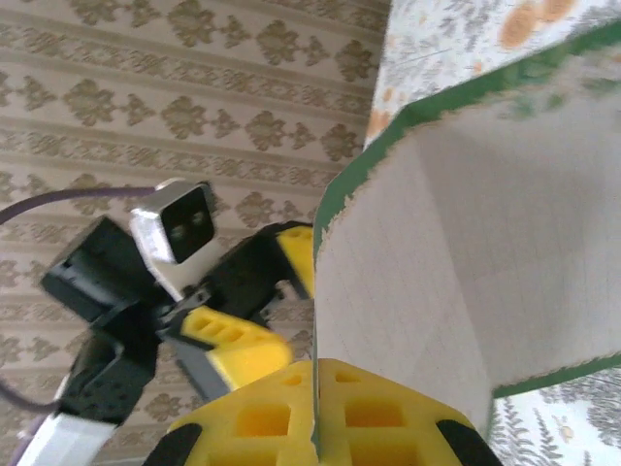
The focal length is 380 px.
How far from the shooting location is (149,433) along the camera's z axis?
0.764 meters

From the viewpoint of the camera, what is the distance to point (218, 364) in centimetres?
18.9

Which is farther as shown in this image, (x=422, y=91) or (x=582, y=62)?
(x=422, y=91)

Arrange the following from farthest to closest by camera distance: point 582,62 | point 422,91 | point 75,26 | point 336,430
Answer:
point 75,26 → point 422,91 → point 582,62 → point 336,430

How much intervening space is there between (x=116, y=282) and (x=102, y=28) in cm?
45.1

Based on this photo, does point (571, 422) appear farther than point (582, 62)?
Yes

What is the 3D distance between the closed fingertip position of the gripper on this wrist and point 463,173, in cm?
10.0

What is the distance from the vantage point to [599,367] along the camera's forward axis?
25.6 centimetres

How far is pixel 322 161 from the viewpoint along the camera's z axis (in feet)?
2.300

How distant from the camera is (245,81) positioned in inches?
24.48

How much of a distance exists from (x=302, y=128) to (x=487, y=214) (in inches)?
21.67

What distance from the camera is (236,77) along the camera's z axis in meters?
0.616

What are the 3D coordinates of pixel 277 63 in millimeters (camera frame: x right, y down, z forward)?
(-60, -281, 628)

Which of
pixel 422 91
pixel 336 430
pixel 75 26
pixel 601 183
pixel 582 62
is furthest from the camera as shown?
pixel 75 26

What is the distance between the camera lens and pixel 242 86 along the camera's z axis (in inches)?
24.50

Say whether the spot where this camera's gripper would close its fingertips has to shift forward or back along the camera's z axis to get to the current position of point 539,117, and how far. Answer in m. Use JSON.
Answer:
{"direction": "forward", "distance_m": 0.052}

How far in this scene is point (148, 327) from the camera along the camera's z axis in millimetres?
320

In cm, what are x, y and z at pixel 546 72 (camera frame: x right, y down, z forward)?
(8.7, -5.9, 13.9)

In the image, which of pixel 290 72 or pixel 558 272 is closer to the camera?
pixel 558 272

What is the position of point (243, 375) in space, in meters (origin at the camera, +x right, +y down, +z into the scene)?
(-0.036, 0.072, 0.191)

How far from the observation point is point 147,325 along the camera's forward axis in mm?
319

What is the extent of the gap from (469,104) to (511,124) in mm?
20

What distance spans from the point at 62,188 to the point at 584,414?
69.9cm

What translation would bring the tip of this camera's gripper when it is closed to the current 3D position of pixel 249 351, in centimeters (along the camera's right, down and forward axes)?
(-3.3, 2.4, 9.5)

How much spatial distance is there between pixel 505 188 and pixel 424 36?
0.415 metres

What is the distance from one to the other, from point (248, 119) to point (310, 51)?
15.5cm

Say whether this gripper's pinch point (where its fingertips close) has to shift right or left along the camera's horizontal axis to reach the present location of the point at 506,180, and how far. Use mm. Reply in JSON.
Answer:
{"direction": "right", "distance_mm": 78}
